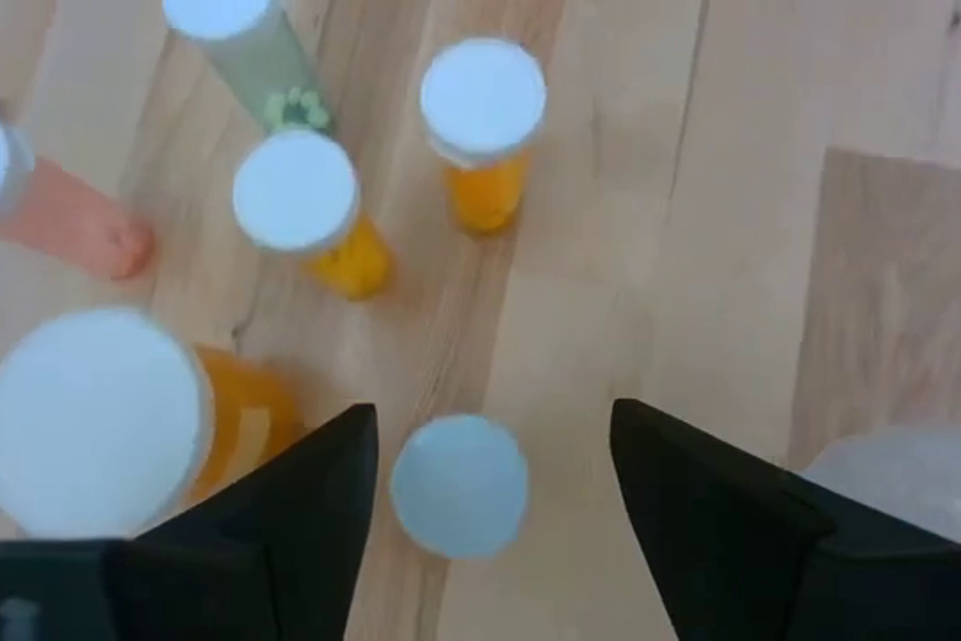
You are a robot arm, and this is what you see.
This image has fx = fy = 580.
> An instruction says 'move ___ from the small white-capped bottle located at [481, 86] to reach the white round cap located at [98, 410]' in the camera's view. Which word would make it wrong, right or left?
Right
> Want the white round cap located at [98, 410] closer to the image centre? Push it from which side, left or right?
Left
